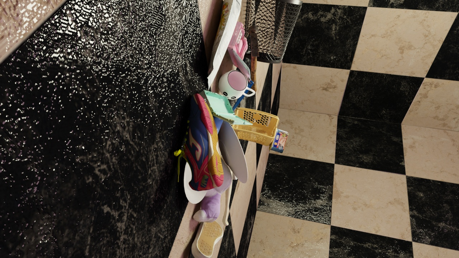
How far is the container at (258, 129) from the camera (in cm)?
139.3
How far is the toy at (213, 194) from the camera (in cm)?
105.8
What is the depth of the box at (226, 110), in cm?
95.0
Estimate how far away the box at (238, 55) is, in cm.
111.5
